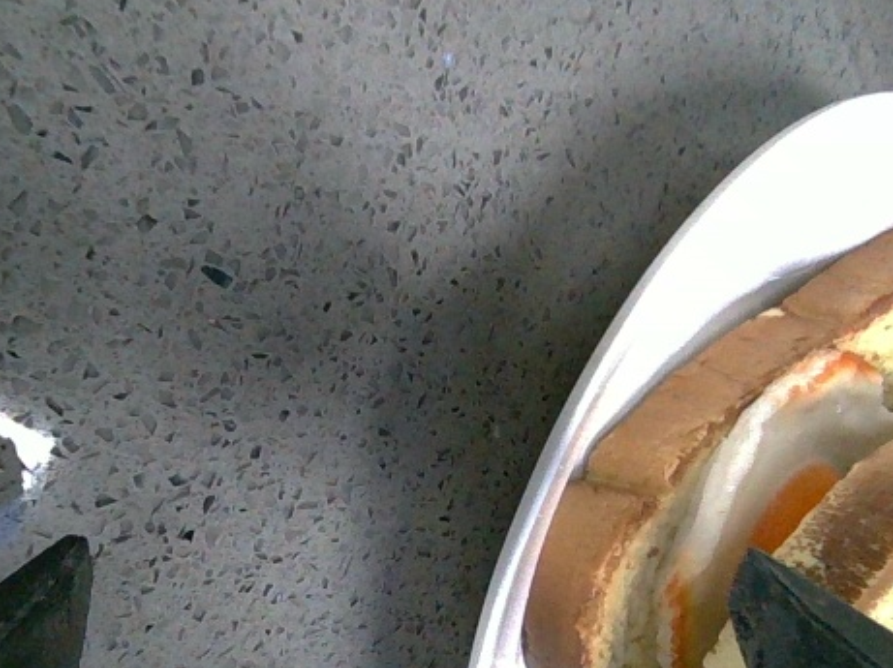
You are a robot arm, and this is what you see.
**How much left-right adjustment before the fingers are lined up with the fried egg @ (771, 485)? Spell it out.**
Four inches to the right

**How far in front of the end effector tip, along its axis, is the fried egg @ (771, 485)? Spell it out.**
Three inches

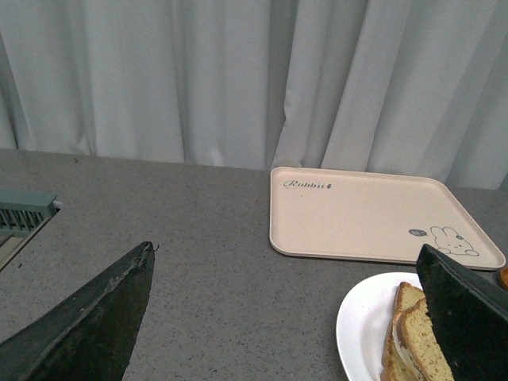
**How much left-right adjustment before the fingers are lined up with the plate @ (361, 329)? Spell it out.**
Five inches to the right

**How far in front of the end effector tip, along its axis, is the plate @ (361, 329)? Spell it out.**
Six inches

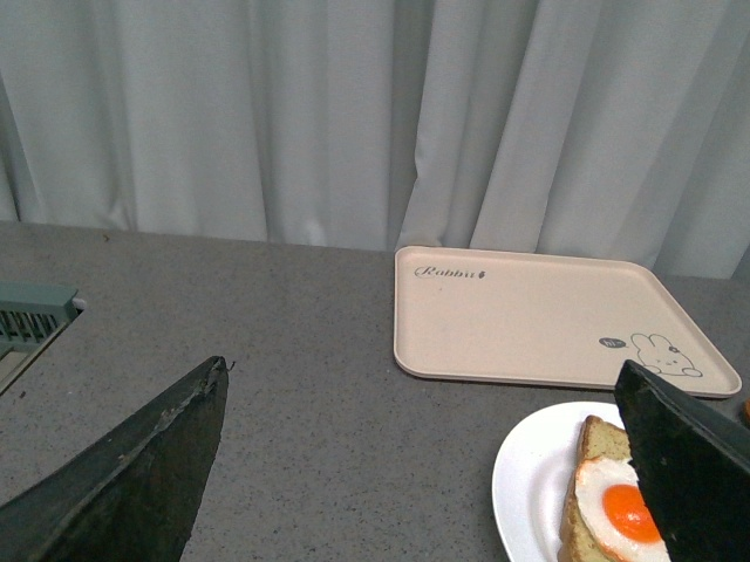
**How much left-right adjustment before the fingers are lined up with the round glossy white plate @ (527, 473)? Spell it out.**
Five inches to the right

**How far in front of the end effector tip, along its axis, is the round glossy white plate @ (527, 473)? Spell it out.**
Seven inches

